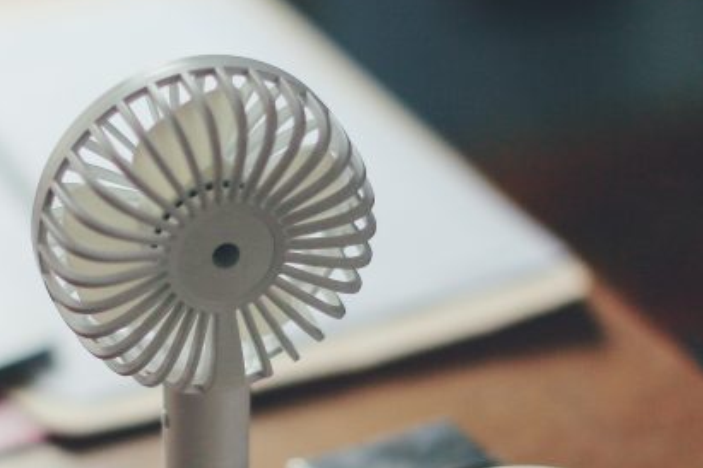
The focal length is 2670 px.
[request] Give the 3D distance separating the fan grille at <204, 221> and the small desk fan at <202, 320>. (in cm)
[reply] 3.2cm
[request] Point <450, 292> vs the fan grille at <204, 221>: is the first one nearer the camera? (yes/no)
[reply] no
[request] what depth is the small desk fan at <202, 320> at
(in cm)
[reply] 75.4cm
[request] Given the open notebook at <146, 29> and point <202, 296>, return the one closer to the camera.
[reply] point <202, 296>
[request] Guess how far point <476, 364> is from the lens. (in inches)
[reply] 39.9in
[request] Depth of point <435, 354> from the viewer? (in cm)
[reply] 102.1cm
